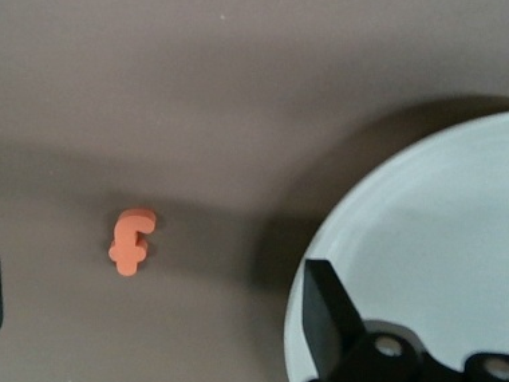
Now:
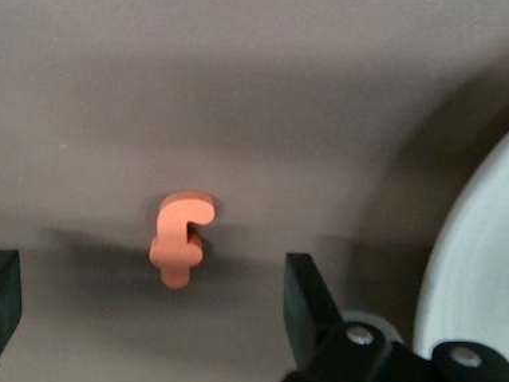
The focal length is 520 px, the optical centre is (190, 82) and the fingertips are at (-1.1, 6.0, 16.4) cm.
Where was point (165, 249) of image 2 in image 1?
[119, 250]
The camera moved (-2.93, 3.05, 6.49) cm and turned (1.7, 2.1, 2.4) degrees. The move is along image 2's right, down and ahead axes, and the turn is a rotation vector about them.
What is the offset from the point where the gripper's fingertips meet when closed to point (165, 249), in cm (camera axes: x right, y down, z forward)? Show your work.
Match in image 1: (119, 250)
Lens distortion: small
With the camera's turn undone = (119, 250) rotated by (-1.7, -2.1, -2.4) degrees = (106, 271)
Parallax in x = 106 - 165 = -59 px
Pixels from centre = 106 - 190 = -84 px
Depth = (focal length × move right - pixels from centre × move ahead) / parallax = (520 × (-2.93) - (-84) × 6.49) / (-59) = (-1523.6 - (-545.16)) / (-59) = -978.44 / (-59) = 16.6 cm
Right of the camera = (x - centre x) × depth / focal length = (165 - 190) × 16.6 / 520 = -0.8 cm
Down from the camera = (y - centre y) × depth / focal length = (249 - 82) × 16.6 / 520 = 5.3 cm
Offset = (right, down, depth) - fingertips = (-0.8, 5.3, 16.6) - (-1.1, 6.0, 16.4) = (0.3, -0.7, 0.2) cm
If I closed now, would that point be between the fingertips? yes
